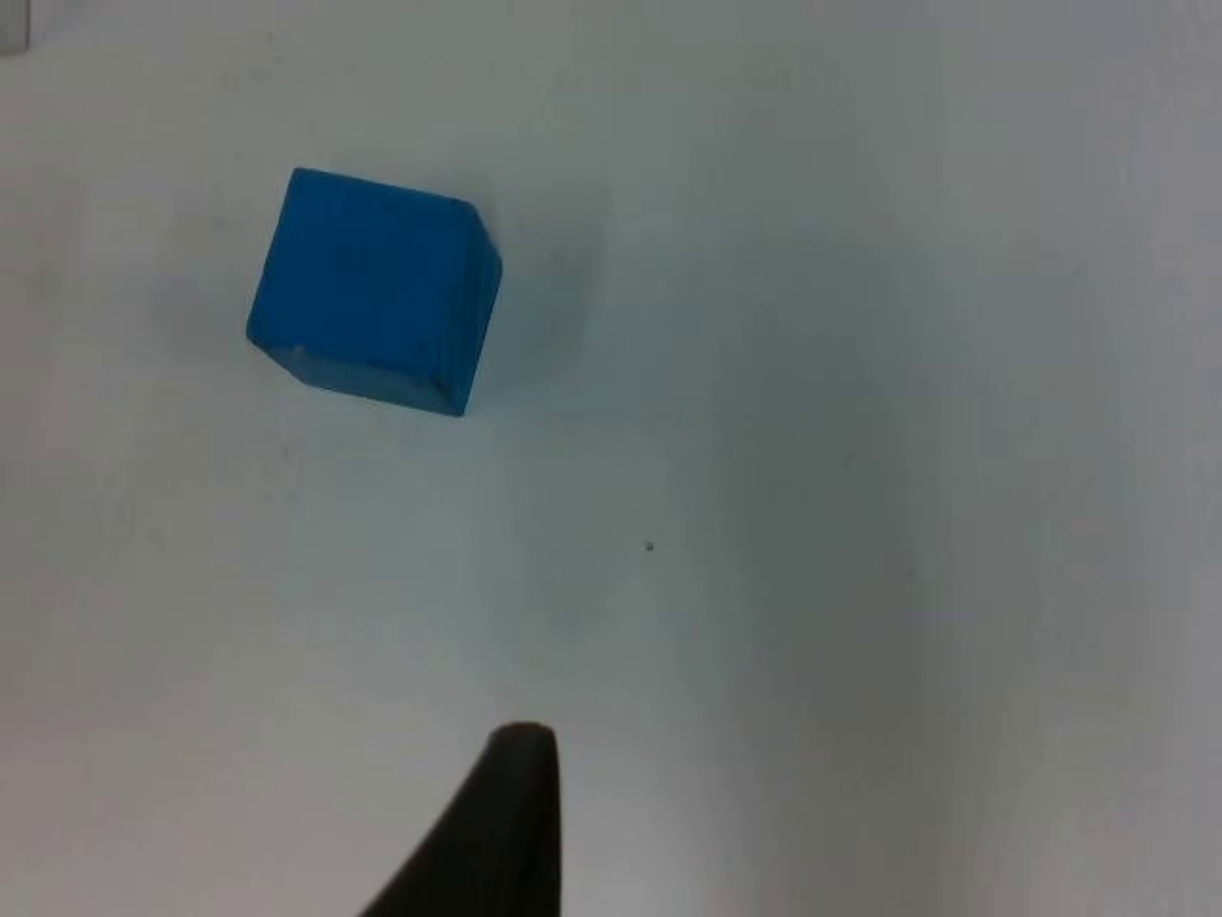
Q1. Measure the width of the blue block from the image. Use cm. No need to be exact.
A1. 7 cm

